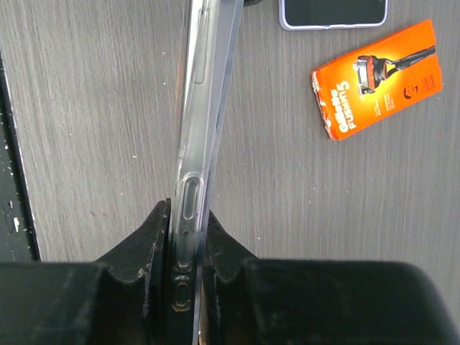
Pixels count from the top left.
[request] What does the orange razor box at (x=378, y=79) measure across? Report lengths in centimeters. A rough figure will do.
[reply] 10 centimeters or so.
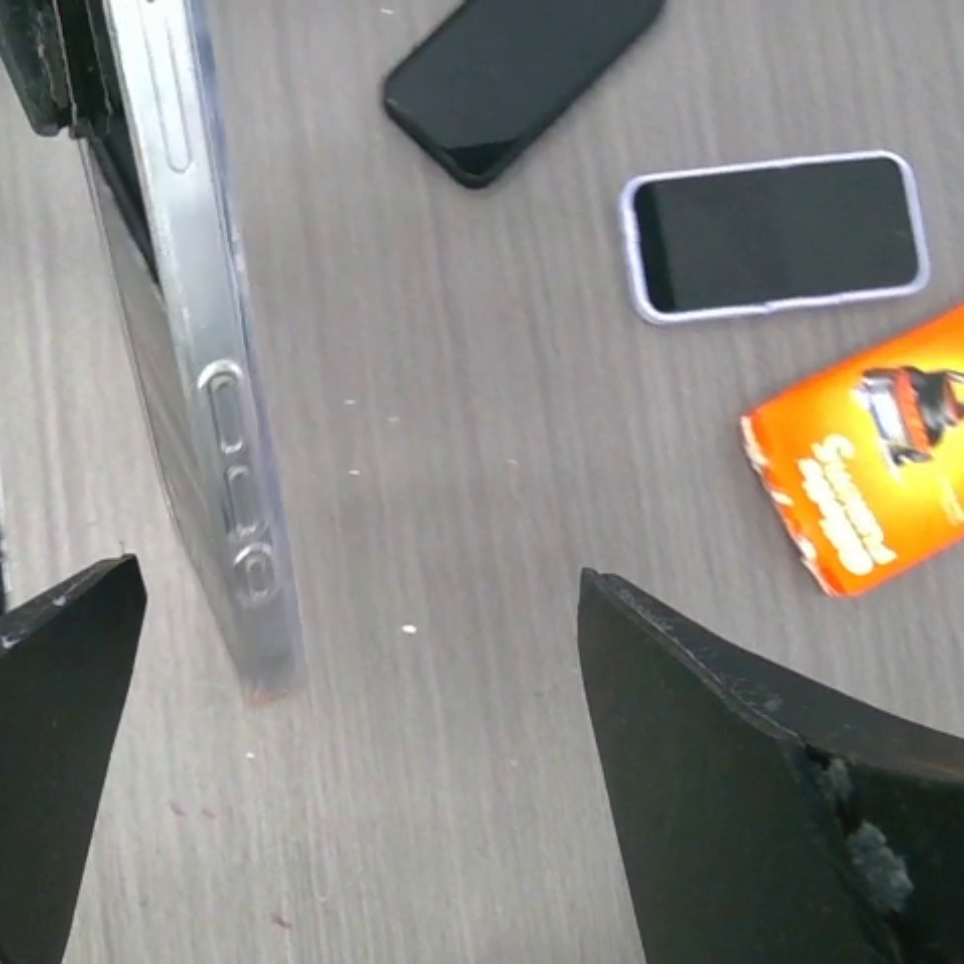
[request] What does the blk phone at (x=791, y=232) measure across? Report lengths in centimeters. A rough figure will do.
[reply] 8 centimeters or so.
